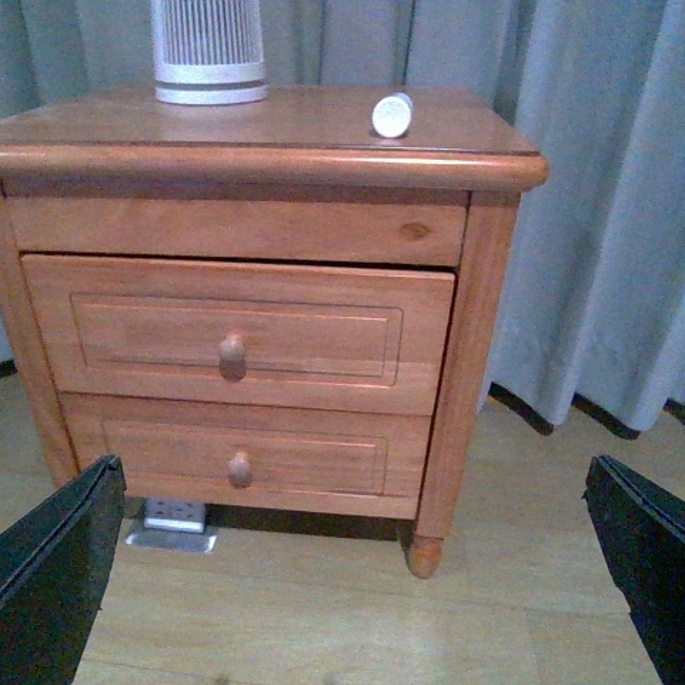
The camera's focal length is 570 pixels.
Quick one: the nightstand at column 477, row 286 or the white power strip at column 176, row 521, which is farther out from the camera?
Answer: The white power strip
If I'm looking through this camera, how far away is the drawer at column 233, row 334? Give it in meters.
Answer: About 0.509 m
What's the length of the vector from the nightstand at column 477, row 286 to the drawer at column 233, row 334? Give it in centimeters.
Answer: About 21.4 cm
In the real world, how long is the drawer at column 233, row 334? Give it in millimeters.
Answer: About 370 mm
